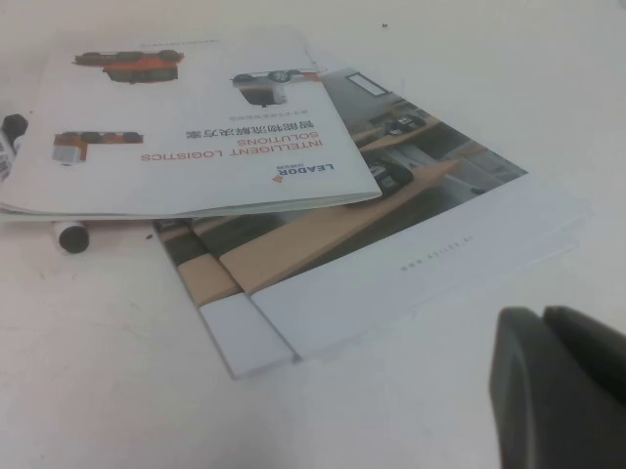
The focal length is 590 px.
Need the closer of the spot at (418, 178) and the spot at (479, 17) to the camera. spot at (418, 178)
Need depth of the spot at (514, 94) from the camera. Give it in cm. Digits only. 48.5
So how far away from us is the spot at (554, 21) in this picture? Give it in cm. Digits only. 61.7
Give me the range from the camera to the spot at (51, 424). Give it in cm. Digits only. 24.3
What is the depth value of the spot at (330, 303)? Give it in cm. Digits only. 29.3
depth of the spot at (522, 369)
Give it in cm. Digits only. 9.5
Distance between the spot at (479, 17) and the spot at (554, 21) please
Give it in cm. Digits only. 7.7
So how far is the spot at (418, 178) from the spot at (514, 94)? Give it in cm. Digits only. 16.5
